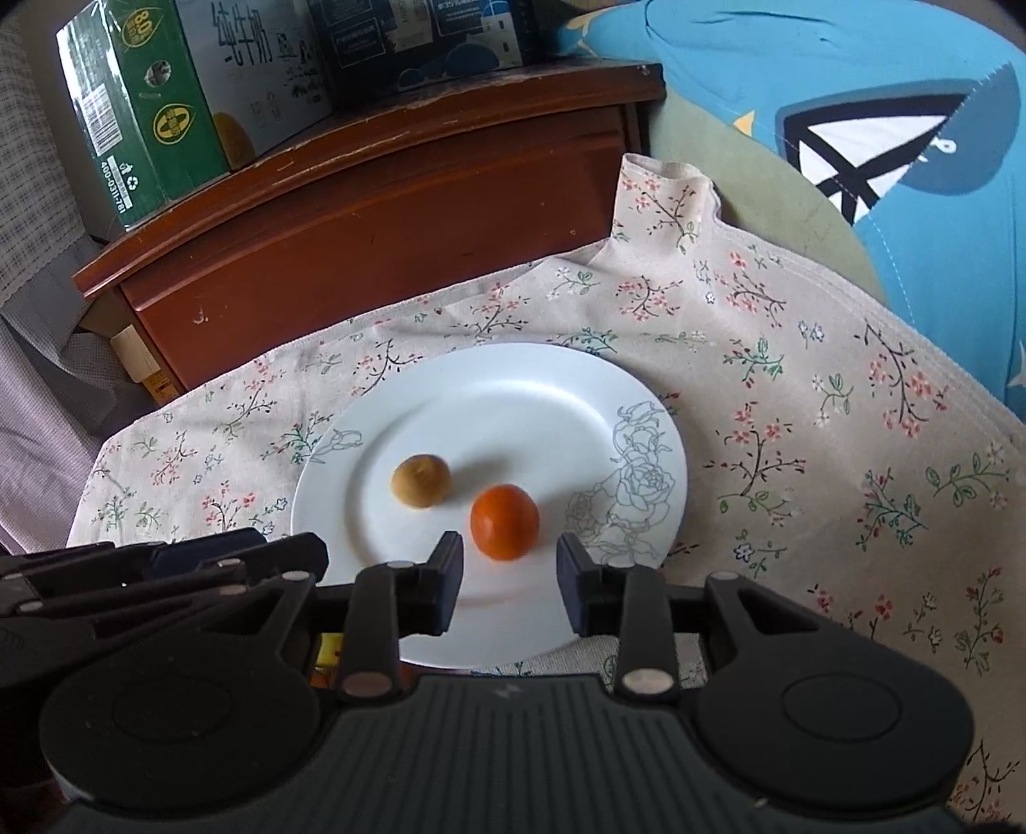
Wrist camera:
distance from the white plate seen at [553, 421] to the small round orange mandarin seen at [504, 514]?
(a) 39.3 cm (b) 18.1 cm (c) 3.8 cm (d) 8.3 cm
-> d
